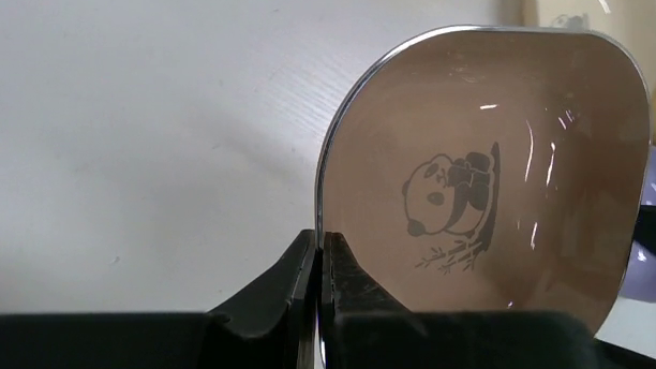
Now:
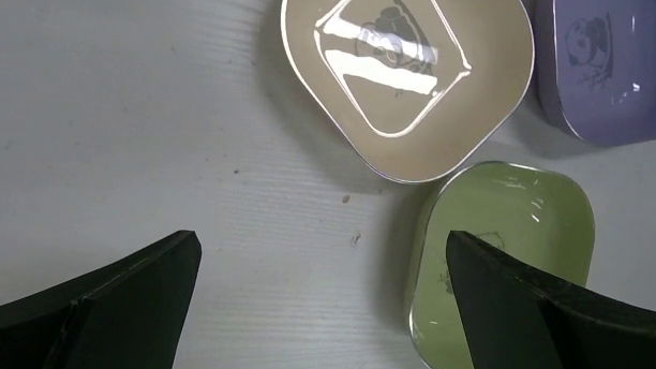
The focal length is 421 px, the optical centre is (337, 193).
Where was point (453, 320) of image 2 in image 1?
out of view
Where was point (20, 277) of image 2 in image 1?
[183, 235]
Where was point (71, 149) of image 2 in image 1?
[251, 162]
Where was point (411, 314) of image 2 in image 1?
out of view
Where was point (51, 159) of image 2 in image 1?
[237, 164]
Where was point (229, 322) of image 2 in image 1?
hidden
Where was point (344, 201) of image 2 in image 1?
hidden
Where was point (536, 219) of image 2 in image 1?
hidden
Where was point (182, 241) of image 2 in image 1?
on the gripper
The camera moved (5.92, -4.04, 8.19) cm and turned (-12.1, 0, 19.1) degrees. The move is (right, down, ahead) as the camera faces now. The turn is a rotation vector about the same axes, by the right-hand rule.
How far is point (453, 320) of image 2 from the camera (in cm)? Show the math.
Same point in image 1: out of view, so can't triangulate
Estimated depth ≈ 30.2 cm
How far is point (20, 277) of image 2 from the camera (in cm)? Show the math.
Same point in image 1: (183, 235)
Lens distortion: small
With the camera's turn undone = (183, 235) rotated by (12.1, 0, -19.1) degrees = (192, 195)
Shift in x = 192 - 20 = 172 px
Pixels from centre = 192 - 337 = -145 px
Depth = (focal length × move right - pixels from centre × move ahead) / shift = (421 × 5.92 - (-145) × 8.19) / 172 = (2492.32 - (-1187.55)) / 172 = 3679.87 / 172 = 21.4 cm
